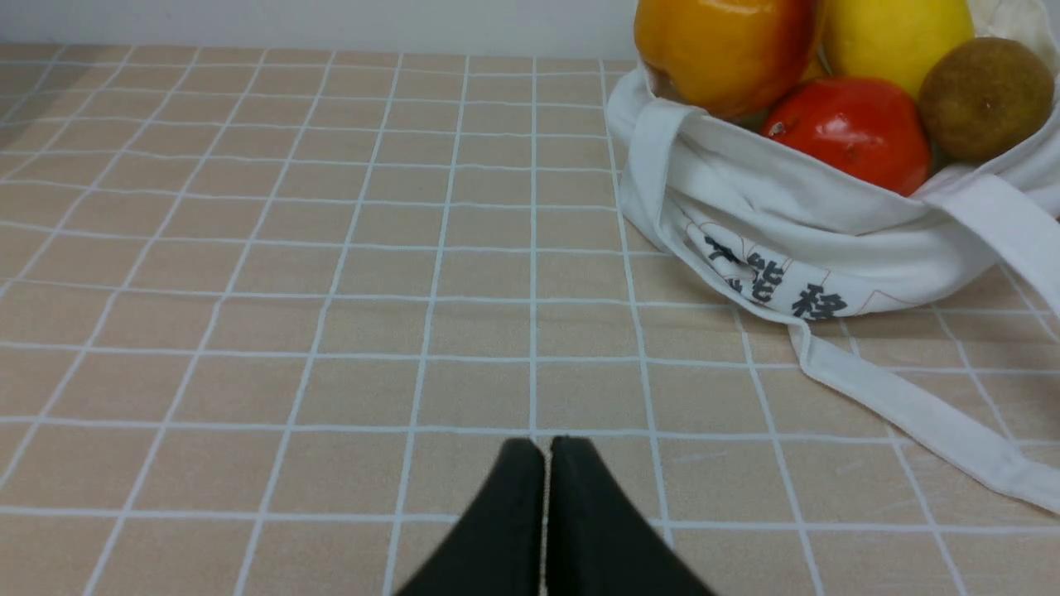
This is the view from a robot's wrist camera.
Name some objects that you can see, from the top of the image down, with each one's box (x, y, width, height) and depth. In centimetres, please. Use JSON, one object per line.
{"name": "white cloth bag", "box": [606, 0, 454, 514], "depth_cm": 31.5}
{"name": "yellow fruit", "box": [822, 0, 153, 98], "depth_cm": 33.9}
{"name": "orange bell pepper", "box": [634, 0, 194, 120], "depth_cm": 31.9}
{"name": "brown kiwi", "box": [919, 37, 135, 125], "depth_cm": 29.3}
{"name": "red tomato", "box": [762, 77, 170, 120], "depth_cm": 31.4}

